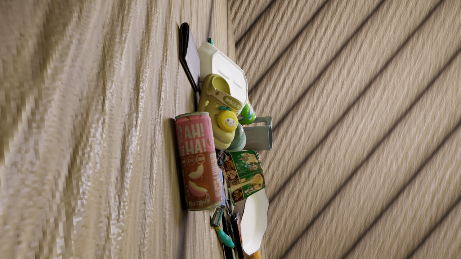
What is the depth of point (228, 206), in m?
0.862
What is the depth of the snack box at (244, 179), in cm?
90.6
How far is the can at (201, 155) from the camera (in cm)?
51.5
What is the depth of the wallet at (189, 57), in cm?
70.0
